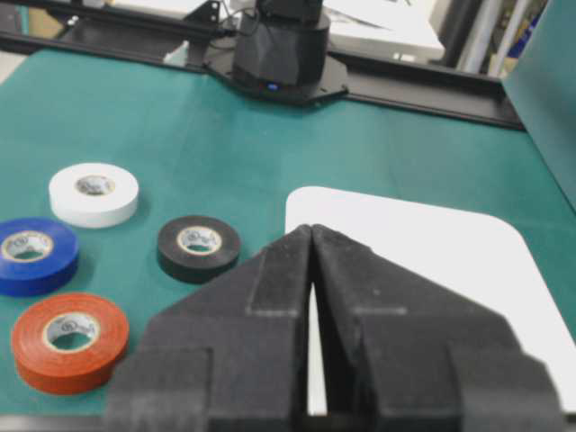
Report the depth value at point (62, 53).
Approximately 31.2 in.

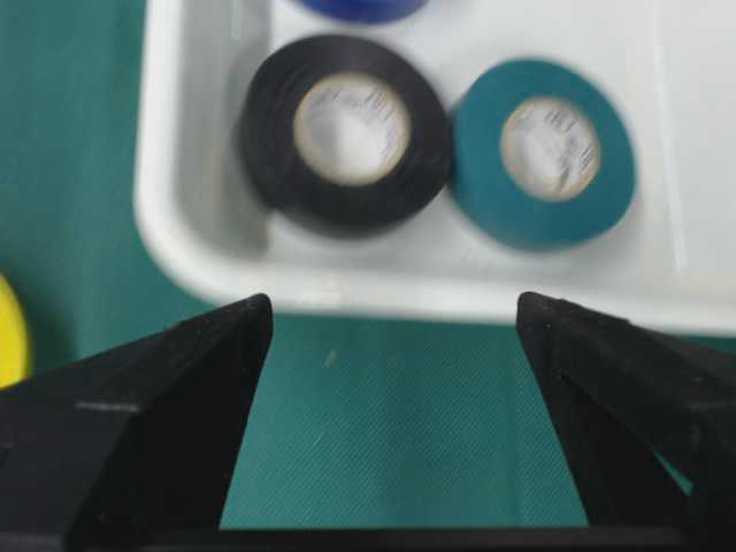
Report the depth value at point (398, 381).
Approximately 10.0 in.

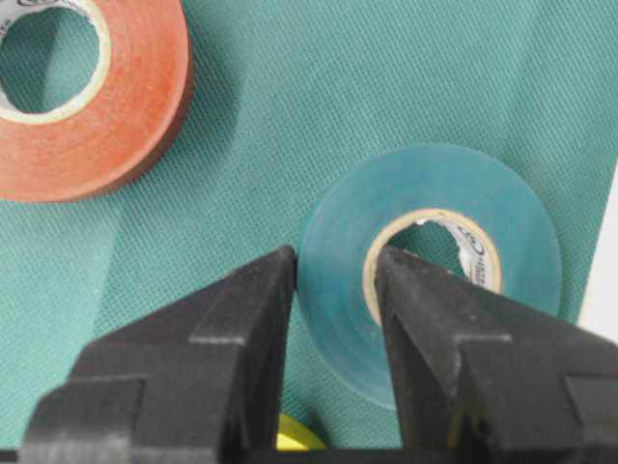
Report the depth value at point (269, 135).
Approximately 7.0 in.

